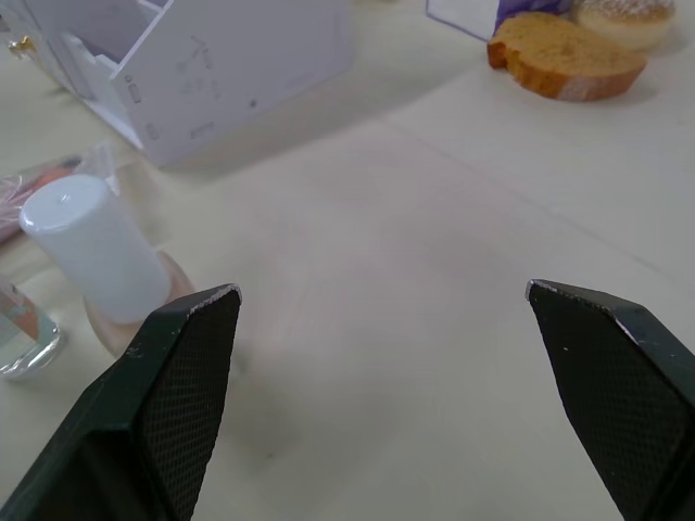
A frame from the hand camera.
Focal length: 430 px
Which sits in front relative to the camera, pixel 104,174 or pixel 416,87?
A) pixel 104,174 B) pixel 416,87
Answer: A
what's the real distance pixel 527,89 to pixel 287,453
A) 8 inches B) 13 inches
Answer: B
How much more depth does pixel 165,169 have than pixel 554,288?
A) 9 inches B) 18 inches
Answer: A
camera to pixel 527,89 distance pls
A) 21 inches B) 14 inches
Answer: B
Is the gap between the camera and pixel 287,453 smaller than 4 inches?
A) No B) Yes
Answer: A
